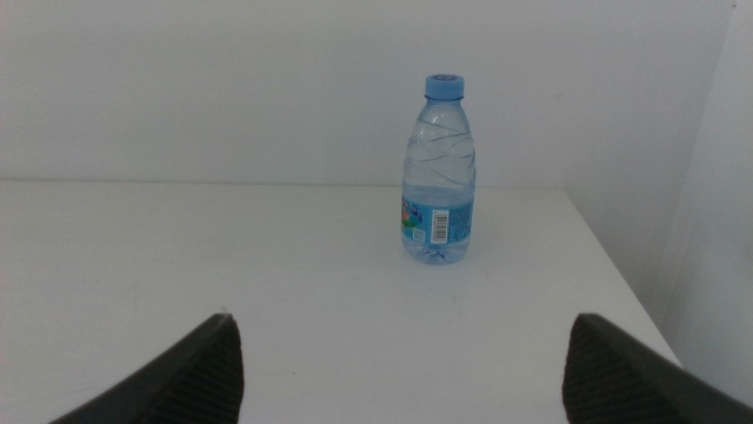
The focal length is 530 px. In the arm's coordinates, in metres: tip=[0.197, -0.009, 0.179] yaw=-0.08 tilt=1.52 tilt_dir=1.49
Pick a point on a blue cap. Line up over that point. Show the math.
Blue cap: at (445, 84)
Where the gripper would land: below the picture
Offset right in the picture ~ 0.049 m
Offset up in the picture ~ 0.335 m
Picture right, in the arm's axes = (cos(yaw), sin(yaw)) = (cos(-0.08), sin(-0.08)) = (0.997, -0.080)
Picture up, in the arm's axes = (-sin(yaw), cos(yaw)) = (0.080, 0.997)
Move = offset right * picture right + offset up * picture up = 0.049 * (0.997, -0.080) + 0.335 * (0.080, 0.997) = (0.076, 0.330) m
New position = tip + move = (0.197, -0.009) + (0.076, 0.330) = (0.273, 0.321) m
Length of the move = sqrt(0.076**2 + 0.330**2) = 0.339 m
Already lined up (within 0.02 m)? 0.339 >= 0.02, so no
